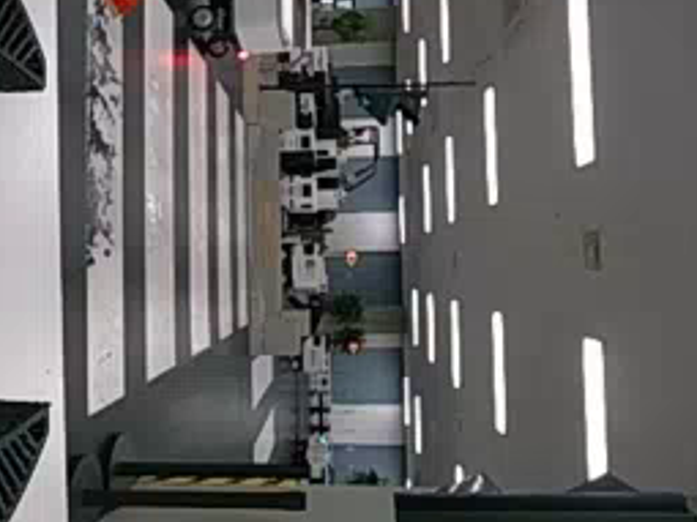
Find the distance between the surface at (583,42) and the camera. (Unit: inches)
161.7 inches
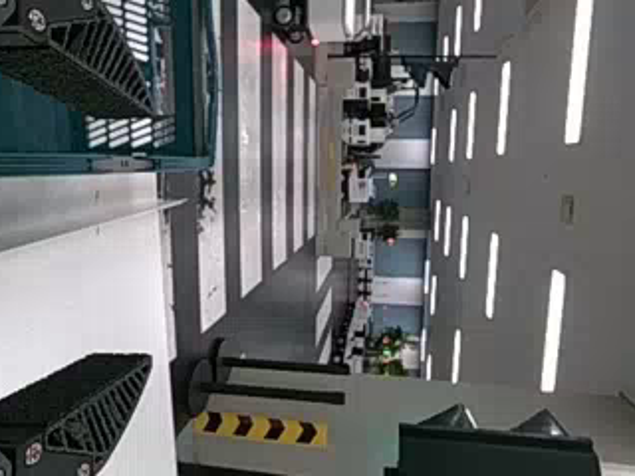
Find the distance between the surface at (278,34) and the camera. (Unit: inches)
162.4 inches
